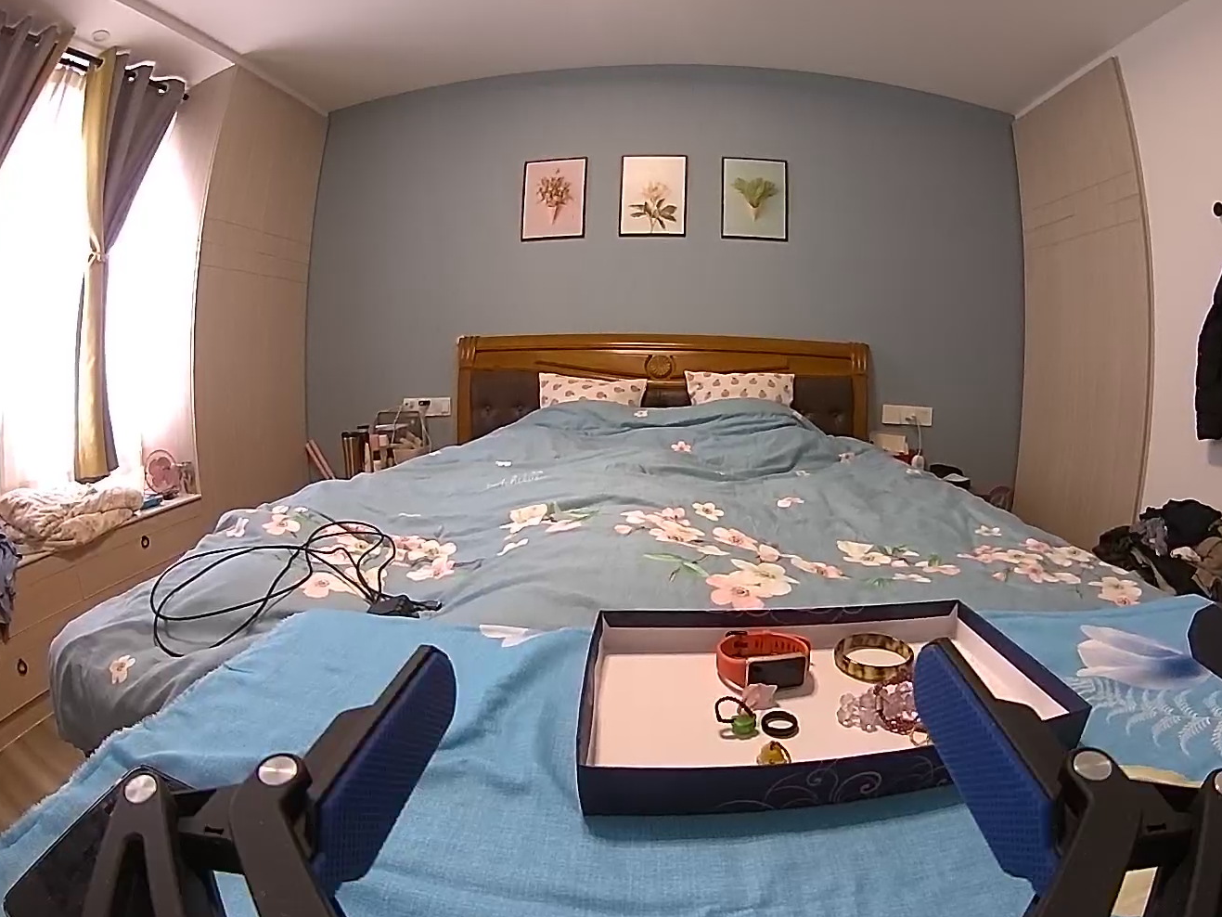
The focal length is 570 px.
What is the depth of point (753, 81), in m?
2.180
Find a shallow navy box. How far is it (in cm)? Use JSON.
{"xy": [653, 748], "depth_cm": 30.0}
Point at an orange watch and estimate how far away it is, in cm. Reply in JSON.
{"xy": [766, 665], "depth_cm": 35.7}
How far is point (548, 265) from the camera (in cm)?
235.6
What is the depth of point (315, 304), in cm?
237.0
